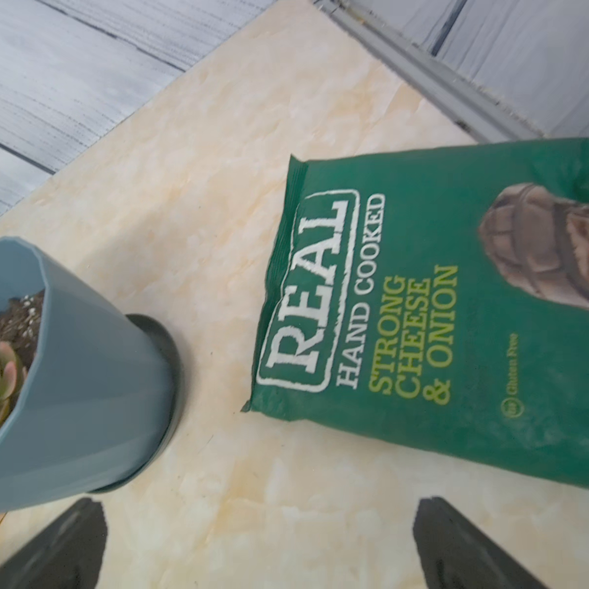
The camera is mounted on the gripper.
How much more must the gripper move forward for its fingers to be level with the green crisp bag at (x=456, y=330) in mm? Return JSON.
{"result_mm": 85}

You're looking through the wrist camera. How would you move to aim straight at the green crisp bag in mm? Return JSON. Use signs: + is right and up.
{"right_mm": 98, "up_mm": 6}

